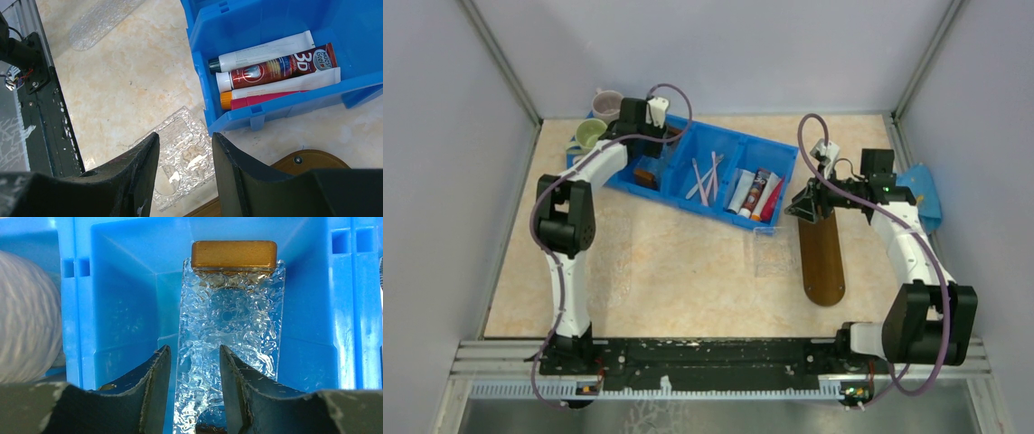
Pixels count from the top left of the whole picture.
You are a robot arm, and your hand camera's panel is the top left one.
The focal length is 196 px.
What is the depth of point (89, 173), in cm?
7.5
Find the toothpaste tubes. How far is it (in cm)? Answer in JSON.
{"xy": [271, 67], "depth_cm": 29.0}
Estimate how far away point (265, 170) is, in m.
0.077
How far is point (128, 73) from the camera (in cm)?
41.9
